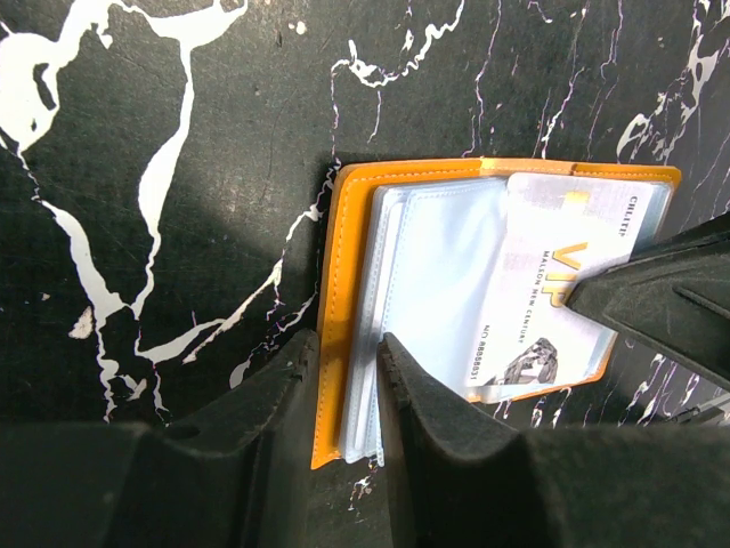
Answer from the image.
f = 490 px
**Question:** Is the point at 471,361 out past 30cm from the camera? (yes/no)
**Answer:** no

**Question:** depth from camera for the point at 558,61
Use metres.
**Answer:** The depth is 0.166m.

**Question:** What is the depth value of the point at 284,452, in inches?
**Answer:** It's roughly 3.2in from the lens.

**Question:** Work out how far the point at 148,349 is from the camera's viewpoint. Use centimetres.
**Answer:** I'd estimate 12.0cm.

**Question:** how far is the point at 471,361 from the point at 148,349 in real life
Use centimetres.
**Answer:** Straight line: 11.2cm.

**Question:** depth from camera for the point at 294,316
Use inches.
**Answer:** Around 5.6in.

